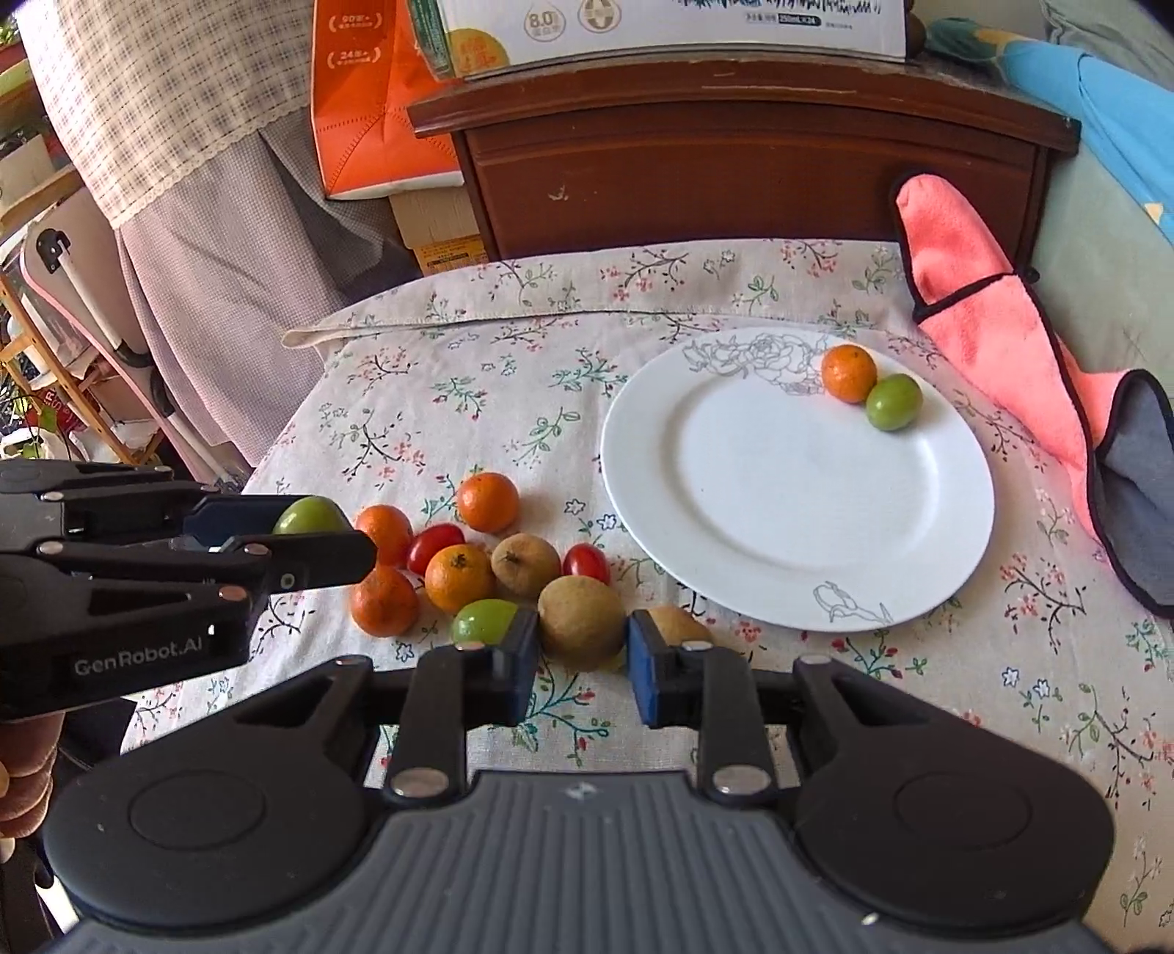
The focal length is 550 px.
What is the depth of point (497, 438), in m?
0.314
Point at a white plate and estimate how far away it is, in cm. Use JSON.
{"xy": [760, 488], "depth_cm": 25.4}
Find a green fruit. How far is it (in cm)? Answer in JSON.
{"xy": [894, 402], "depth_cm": 25.1}
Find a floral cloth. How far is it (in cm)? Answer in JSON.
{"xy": [503, 365], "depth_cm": 35.9}
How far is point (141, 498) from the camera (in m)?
0.144
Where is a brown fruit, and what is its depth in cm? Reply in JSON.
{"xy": [523, 561], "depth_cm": 22.7}
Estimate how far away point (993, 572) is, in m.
0.203
